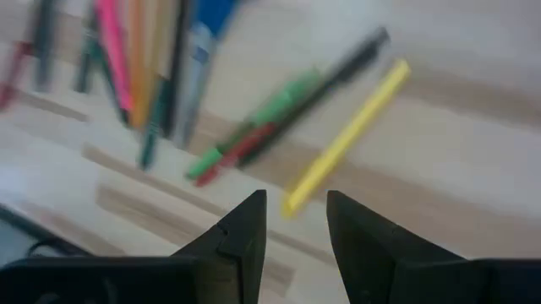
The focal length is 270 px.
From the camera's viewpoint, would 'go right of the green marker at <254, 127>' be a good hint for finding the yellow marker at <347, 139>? yes
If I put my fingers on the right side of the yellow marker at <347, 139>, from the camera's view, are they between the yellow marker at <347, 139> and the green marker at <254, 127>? no
